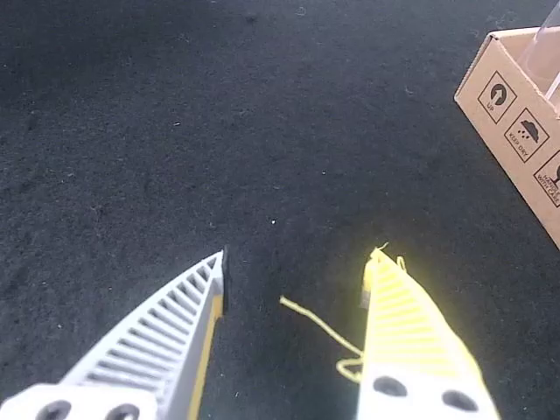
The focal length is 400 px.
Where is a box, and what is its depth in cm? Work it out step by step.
Location: (516, 131)
Edge pixels: (489, 35), (532, 209)
Apparent size = √((532 − 489)² + (209 − 35)²) = 179 px
Actual size ≈ 11.0 cm
Depth = focal length × actual size ÷ apparent size = 400 × 11.0 ÷ 179 = 24.6 cm
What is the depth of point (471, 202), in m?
0.245
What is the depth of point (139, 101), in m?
0.285
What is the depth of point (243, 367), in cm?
18.2
